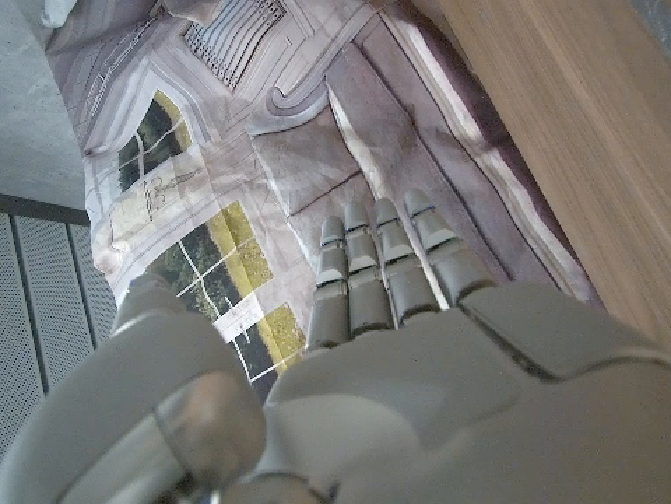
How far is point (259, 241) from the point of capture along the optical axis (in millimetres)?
527

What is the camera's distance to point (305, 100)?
0.594m

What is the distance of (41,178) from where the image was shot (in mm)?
1249

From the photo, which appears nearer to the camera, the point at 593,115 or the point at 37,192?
the point at 593,115

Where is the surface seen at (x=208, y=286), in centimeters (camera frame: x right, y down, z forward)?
(-21.9, 5.5, 54.2)

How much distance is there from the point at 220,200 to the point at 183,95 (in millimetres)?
280

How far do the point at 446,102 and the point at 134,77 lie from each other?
24.94 inches

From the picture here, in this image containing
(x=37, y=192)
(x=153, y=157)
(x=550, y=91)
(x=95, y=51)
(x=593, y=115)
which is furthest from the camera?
(x=37, y=192)

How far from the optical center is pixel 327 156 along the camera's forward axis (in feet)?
1.819

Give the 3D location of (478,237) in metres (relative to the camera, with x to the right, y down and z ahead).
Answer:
(0.222, -0.020, 0.485)

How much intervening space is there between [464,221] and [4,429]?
1.441 meters

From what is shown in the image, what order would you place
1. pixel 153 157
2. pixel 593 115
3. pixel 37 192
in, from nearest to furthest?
pixel 593 115, pixel 153 157, pixel 37 192

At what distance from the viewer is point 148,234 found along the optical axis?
57.4 cm

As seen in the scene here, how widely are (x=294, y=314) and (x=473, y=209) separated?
319mm

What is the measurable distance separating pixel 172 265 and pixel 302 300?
9.80 inches

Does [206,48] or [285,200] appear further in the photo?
[206,48]

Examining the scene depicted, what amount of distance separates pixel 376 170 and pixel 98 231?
1.932 ft

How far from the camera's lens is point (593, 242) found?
1.207ft

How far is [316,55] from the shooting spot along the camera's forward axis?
0.555m

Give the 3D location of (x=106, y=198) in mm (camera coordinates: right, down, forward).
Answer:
(-486, -105, 672)

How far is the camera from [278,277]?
0.509 m

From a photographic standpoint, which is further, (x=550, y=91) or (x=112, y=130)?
(x=112, y=130)

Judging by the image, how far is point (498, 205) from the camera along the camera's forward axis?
474mm
